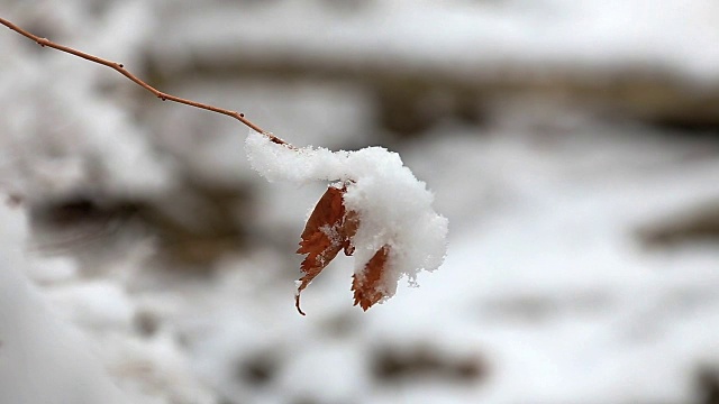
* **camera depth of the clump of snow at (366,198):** 34.9 centimetres.
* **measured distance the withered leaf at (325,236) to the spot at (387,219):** 2.4 centimetres.
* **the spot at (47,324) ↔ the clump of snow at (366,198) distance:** 11.6 centimetres.
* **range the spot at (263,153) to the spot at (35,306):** 9.3 centimetres.
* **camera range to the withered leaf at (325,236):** 35.9 centimetres.
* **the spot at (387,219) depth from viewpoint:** 34.8 centimetres.
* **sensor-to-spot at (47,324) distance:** 36.8 centimetres.
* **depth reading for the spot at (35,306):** 36.6 centimetres.
